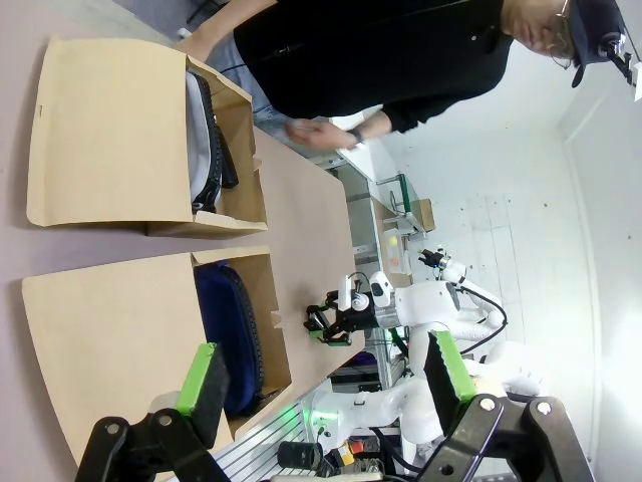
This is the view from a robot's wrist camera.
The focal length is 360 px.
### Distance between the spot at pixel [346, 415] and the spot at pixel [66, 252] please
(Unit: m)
0.95 m.

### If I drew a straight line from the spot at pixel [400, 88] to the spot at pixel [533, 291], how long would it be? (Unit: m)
2.66 m.

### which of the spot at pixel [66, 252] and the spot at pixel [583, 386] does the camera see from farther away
The spot at pixel [583, 386].

